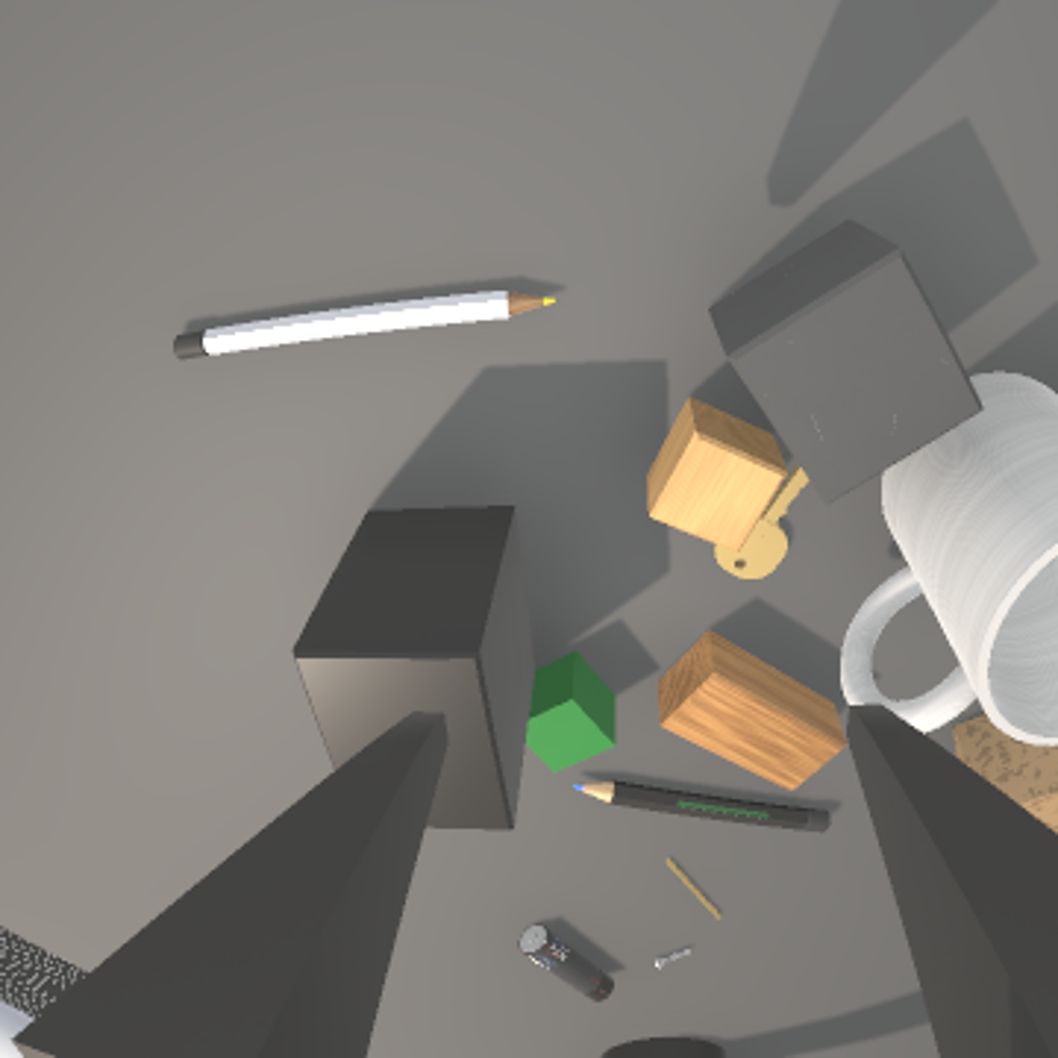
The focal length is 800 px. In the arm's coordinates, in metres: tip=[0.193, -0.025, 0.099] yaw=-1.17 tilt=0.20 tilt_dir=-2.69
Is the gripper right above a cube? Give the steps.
Cube: pixel (844, 357)
Spot straight below the gripper: (638, 454)
Error right in the picture ≈ 0.049 m
Error up in the picture ≈ 0.047 m
Picture right, in the arm's axes = (cos(yaw), sin(yaw)) = (cos(-1.17), sin(-1.17)) = (0.390, -0.921)
Picture up, in the arm's axes = (-sin(yaw), cos(yaw)) = (0.921, 0.390)
Move = error right · picture right + error up · picture up = 0.049 · (0.390, -0.921) + 0.047 · (0.921, 0.390) = (0.062, -0.027) m
Target = tip + move = (0.193, -0.025) + (0.062, -0.027) = (0.255, -0.052) m
Distance to move = √(0.062² + (-0.027)²) = 0.068 m
Lined up (within 0.02 m)? 0.068 ≥ 0.02, so no
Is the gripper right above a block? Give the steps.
Block: pixel (715, 474)
Spot straight below the gripper: (638, 454)
Error right in the picture ≈ 0.020 m
Error up in the picture ≈ 0.007 m (measured parallel to the ground, though from here the point appears below the landing spot)
Picture right, in the arm's axes = (cos(yaw), sin(yaw)) = (cos(-1.17), sin(-1.17)) = (0.390, -0.921)
Picture up, in the arm's axes = (-sin(yaw), cos(yaw)) = (0.921, 0.390)
Move = error right · picture right + error up · picture up = 0.020 · (0.390, -0.921) + 0.007 · (0.921, 0.390) = (0.014, -0.016) m
Target = tip + move = (0.193, -0.025) + (0.014, -0.016) = (0.207, -0.041) m
Distance to move = √(0.014² + (-0.016)²) = 0.021 m
Lined up (within 0.02 m)? 0.021 ≥ 0.02, so no
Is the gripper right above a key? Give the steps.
Key: pixel (765, 539)
Spot straight below the gripper: (638, 454)
Error right in the picture ≈ 0.041 m
Error up in the picture ≈ -0.029 m
Picture right, in the arm's axes = (cos(yaw), sin(yaw)) = (cos(-1.17), sin(-1.17)) = (0.390, -0.921)
Picture up, in the arm's axes = (-sin(yaw), cos(yaw)) = (0.921, 0.390)
Move = error right · picture right + error up · picture up = 0.041 · (0.390, -0.921) + (-0.029) · (0.921, 0.390) = (-0.011, -0.049) m
Target = tip + move = (0.193, -0.025) + (-0.011, -0.049) = (0.182, -0.074) m
Distance to move = √((-0.011)² + (-0.049)²) = 0.050 m
Lined up (within 0.02 m)? 0.050 ≥ 0.02, so no
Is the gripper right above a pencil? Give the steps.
Pencil: pixel (357, 321)
Spot straight below the gripper: (638, 454)
Error right in the picture ≈ -0.081 m
Error up in the picture ≈ 0.050 m
Picture right, in the arm's axes = (cos(yaw), sin(yaw)) = (cos(-1.17), sin(-1.17)) = (0.390, -0.921)
Picture up, in the arm's axes = (-sin(yaw), cos(yaw)) = (0.921, 0.390)
Move = error right · picture right + error up · picture up = -0.081 · (0.390, -0.921) + 0.050 · (0.921, 0.390) = (0.014, 0.094) m
Target = tip + move = (0.193, -0.025) + (0.014, 0.094) = (0.207, 0.069) m
Distance to move = √(0.014² + 0.094²) = 0.095 m
Lined up (within 0.02 m)? 0.095 ≥ 0.02, so no
